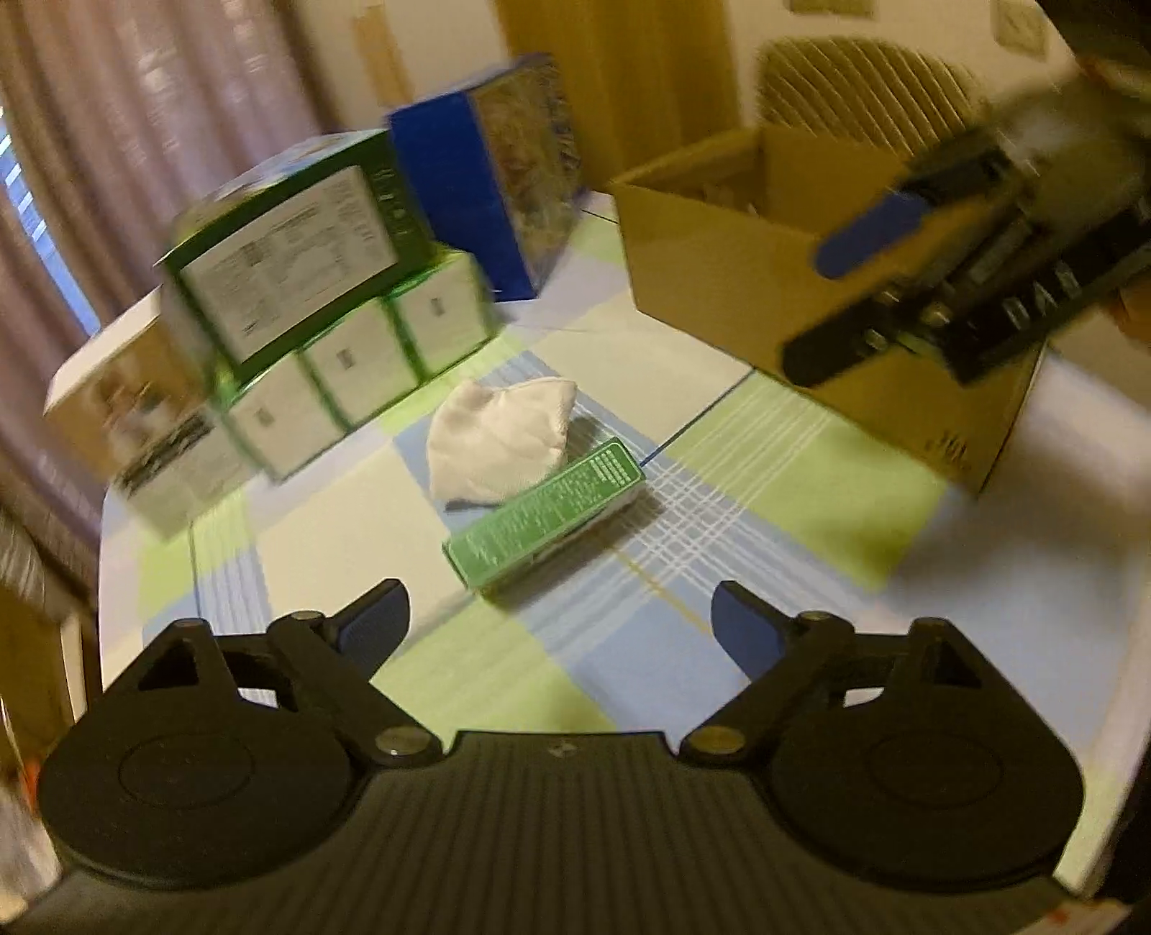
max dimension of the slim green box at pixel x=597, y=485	11.2 cm
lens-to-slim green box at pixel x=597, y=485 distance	28.6 cm
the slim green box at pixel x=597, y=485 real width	3.4 cm
